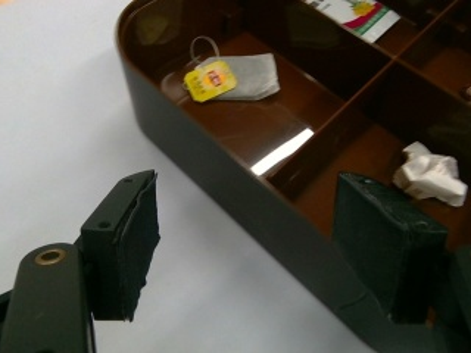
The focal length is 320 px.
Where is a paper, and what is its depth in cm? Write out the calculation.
Location: (430, 172)
Edge pixels: (424, 199), (441, 155)
Size in the image = √((441 - 424)² + (199 - 155)²) = 47 px
True size ≈ 2.7 cm
Depth = focal length × true size / size in the image = 320 × 2.7 / 47 = 18.4 cm
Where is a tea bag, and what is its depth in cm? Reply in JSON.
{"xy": [234, 78], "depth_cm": 22.5}
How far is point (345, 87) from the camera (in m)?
0.225
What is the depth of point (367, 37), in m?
0.261
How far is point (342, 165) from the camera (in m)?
0.207
